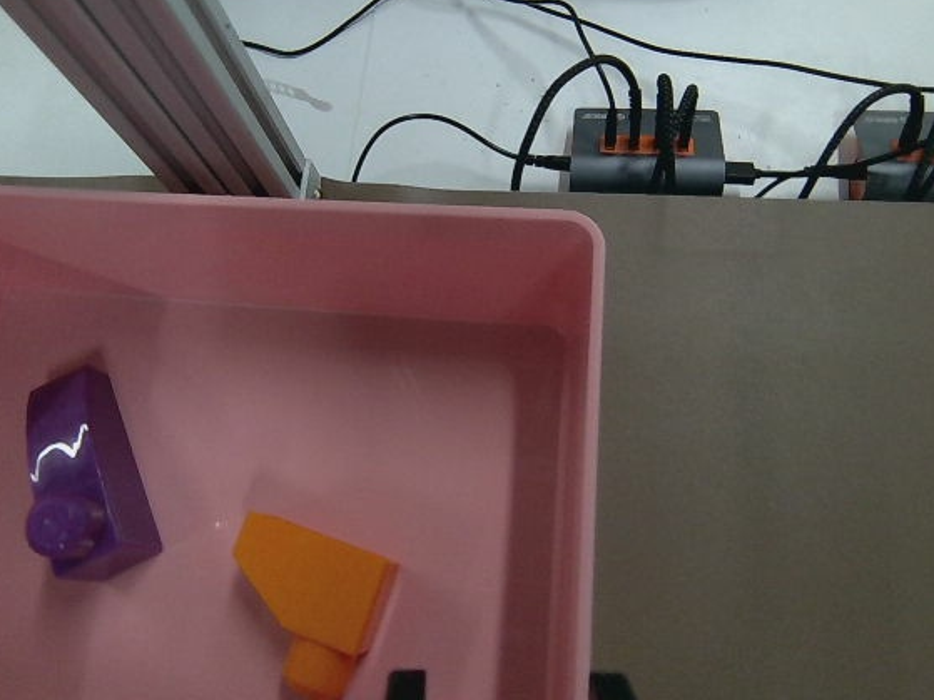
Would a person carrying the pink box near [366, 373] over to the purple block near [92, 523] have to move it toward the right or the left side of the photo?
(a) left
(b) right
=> (a)
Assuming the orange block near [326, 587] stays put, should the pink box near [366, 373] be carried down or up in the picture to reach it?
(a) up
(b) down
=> (b)
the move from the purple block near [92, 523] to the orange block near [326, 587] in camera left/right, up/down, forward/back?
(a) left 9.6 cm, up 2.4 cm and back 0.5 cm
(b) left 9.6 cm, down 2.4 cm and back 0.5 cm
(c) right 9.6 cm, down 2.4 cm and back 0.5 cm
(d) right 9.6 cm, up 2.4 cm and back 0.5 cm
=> (c)
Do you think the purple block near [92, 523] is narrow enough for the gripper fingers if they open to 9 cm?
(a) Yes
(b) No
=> (a)
